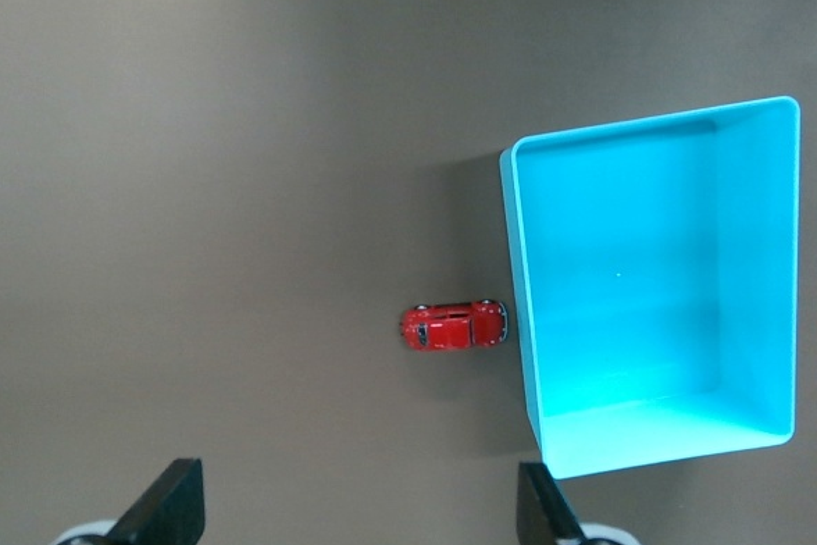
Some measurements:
How long is a straight line from the fingertips to the box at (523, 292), in centimeters? Answer in JSON. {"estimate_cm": 36.2}
Left of the end effector or right of it, where's the toy? Answer in JSON. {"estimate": "right"}
Approach-axis distance from fingertips to the toy, please. Measure in centimeters. Answer in JSON. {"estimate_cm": 37.4}
